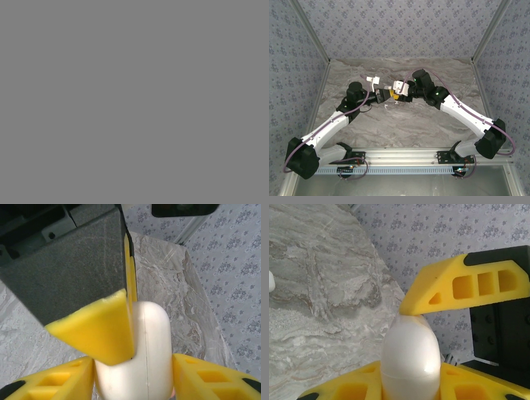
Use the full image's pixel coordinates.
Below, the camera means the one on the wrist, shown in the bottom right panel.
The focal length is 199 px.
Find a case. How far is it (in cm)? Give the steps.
Position in the image: (411, 360)
Opposite edges: (380, 366), (439, 369)
Size in pixels = sqrt((439 - 380)^2 + (369 - 366)^2) = 59 px
True size ≈ 2.2 cm
Distance = focal length * true size / size in pixels = 199 * 2.2 / 59 = 7.4 cm
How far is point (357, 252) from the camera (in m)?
0.635
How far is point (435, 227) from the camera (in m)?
0.735
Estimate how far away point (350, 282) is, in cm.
53.0
